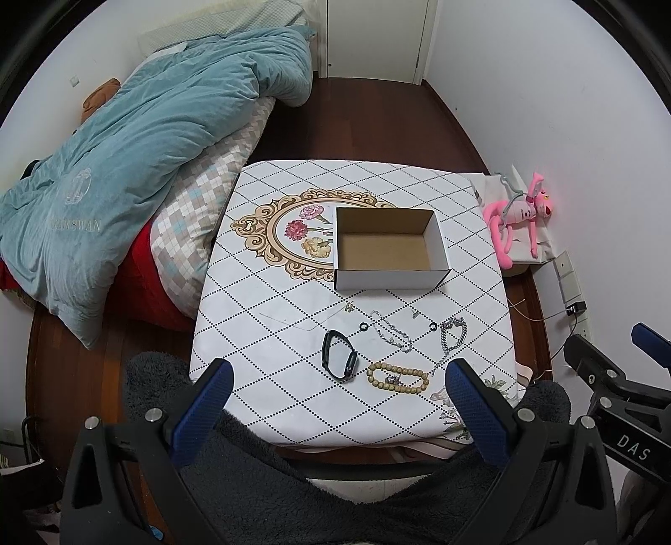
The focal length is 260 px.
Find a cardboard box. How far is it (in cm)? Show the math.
Location: (383, 248)
Edge pixels: (333, 248), (445, 248)
Size in pixels = 445 - 333 = 112 px
Physical size ≈ 19.4 cm
Depth = focal length · physical size / size in pixels = 260 · 19.4 / 112 = 45.0 cm
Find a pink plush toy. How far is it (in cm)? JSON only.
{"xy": [537, 203], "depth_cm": 70.8}
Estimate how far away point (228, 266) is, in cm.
43.9
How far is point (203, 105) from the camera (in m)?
0.434
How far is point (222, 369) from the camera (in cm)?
9.6
